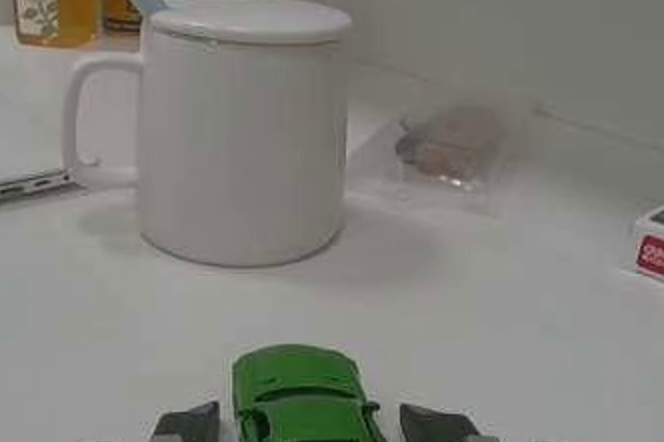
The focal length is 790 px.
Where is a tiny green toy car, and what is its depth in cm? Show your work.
Pixel: (313, 423)
Opposite edges: (239, 423), (377, 423)
Apparent size = 377 - 239 = 138 px
True size: about 3.6 cm
Depth = focal length * true size / apparent size = 790 * 3.6 / 138 = 20.6 cm
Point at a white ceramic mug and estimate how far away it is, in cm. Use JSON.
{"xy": [239, 127], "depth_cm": 29.6}
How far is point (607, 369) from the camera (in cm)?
26.9
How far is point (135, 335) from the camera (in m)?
0.27
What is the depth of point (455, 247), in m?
0.35
